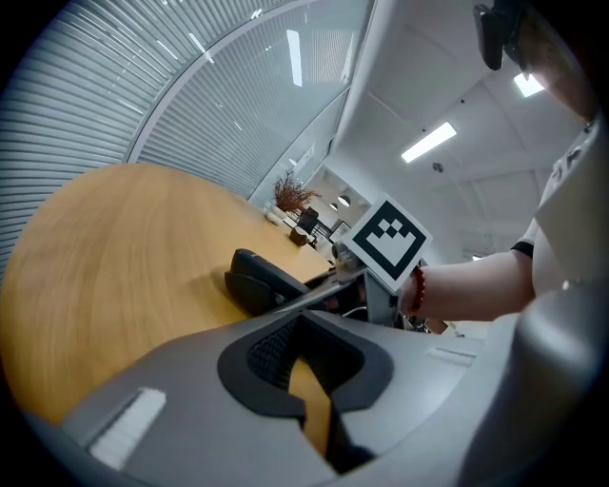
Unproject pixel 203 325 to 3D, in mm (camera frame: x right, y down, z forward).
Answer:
(-93, 77, 106)

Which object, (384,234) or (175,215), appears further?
(175,215)

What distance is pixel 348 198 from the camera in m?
4.123

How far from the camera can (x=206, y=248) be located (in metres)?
0.199

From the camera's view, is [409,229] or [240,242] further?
[240,242]

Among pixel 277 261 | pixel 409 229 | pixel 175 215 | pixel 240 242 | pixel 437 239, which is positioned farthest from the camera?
pixel 437 239

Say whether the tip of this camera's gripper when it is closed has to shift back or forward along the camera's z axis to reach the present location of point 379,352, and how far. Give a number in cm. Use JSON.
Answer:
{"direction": "back", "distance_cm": 6.1}

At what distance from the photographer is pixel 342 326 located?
7.4 centimetres

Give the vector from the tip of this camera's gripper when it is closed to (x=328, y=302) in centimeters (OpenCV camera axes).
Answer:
(1.5, 0.2, 1.6)

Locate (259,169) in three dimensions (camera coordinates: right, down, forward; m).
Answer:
(-0.389, -0.640, 1.143)

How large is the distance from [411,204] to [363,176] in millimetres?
1533

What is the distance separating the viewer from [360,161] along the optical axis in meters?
3.203

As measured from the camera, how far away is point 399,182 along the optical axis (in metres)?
3.137

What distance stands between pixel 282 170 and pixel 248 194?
1.761 ft

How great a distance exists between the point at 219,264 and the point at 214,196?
349mm

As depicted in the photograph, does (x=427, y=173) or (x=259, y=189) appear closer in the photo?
(x=259, y=189)

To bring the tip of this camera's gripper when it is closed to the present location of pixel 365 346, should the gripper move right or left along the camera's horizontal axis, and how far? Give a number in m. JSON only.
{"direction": "right", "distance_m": 0.020}

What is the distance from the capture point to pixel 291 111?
86.4 centimetres

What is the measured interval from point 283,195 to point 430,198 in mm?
4333

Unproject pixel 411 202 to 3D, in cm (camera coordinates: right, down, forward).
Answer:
(289.7, -110.1, 325.9)

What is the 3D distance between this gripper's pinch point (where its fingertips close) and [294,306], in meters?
0.019

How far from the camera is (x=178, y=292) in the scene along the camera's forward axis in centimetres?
11.1

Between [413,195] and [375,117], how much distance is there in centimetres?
217.9

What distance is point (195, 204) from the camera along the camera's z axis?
28.2cm

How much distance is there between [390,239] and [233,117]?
851 mm

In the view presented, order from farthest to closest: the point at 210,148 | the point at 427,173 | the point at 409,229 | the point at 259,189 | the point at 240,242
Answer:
the point at 427,173 → the point at 259,189 → the point at 210,148 → the point at 240,242 → the point at 409,229

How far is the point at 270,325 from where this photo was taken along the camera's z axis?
0.252 ft
